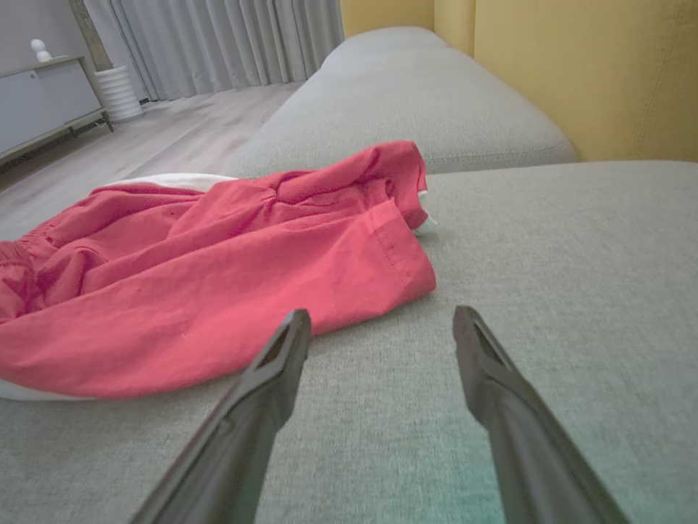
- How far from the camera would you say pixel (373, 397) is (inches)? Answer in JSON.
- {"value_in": 6.0}
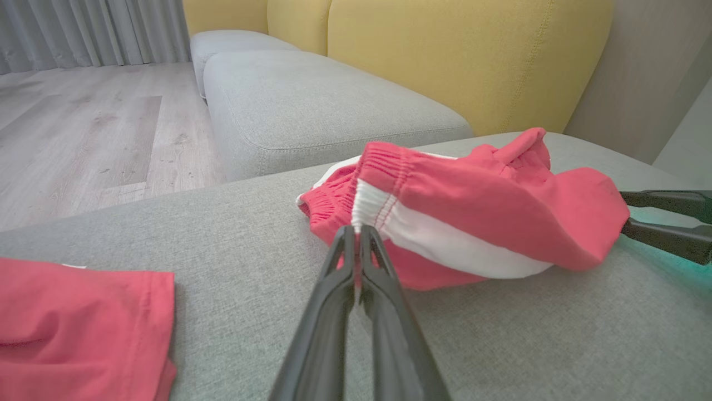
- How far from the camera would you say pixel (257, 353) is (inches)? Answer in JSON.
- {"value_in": 5.6}
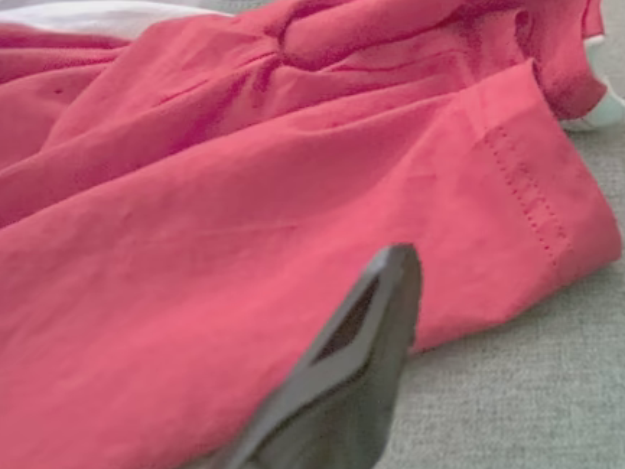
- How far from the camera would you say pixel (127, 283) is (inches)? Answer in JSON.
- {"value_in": 7.9}
